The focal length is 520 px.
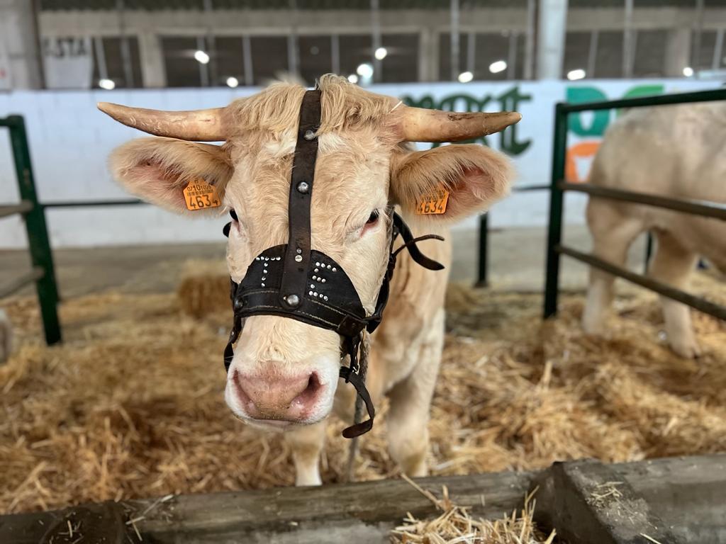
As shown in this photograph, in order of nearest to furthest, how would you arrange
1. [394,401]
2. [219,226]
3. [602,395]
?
[394,401] → [602,395] → [219,226]

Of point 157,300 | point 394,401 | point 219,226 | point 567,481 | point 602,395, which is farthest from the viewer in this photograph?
point 219,226

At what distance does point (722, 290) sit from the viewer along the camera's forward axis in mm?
4699

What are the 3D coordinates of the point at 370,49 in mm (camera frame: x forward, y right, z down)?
(8445, 122, -3641)

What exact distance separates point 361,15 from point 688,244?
717 cm

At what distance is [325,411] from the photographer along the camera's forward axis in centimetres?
103

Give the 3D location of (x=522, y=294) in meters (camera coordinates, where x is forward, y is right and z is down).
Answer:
(4.90, 1.51, 0.21)

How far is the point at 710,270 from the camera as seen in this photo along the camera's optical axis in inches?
211

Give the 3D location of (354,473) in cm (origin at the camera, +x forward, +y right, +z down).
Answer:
(231, -4, 90)

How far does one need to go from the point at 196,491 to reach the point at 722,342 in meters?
3.41

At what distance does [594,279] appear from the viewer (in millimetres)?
3607

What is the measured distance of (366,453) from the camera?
7.99 feet

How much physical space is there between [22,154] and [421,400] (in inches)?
119

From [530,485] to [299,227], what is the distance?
99 cm

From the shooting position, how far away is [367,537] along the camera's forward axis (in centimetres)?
133

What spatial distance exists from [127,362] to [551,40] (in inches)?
307

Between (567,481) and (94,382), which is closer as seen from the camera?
(567,481)

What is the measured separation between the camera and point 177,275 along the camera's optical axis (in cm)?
590

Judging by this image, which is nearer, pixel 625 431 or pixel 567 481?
pixel 567 481

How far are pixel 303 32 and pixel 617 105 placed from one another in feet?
22.8

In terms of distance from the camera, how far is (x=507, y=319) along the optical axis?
416 centimetres

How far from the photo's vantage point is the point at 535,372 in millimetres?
3107

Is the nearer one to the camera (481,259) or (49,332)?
(49,332)
